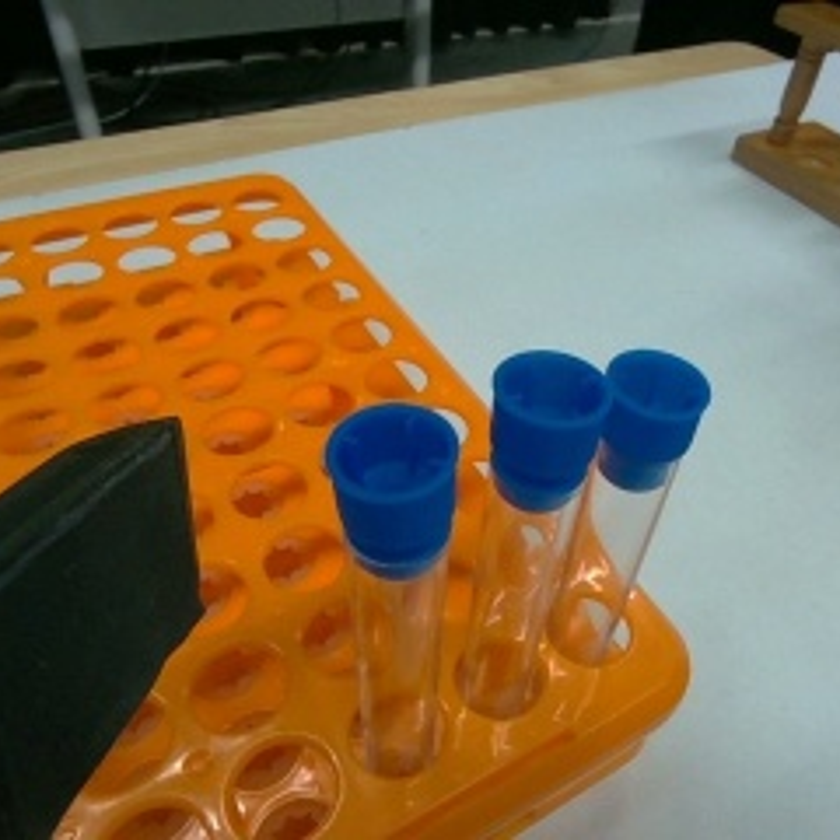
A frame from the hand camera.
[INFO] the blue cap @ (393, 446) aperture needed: 1.4cm
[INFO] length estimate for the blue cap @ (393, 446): 2.3cm
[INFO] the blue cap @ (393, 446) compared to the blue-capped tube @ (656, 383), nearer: the blue cap
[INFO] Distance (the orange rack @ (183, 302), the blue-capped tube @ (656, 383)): 17.0cm
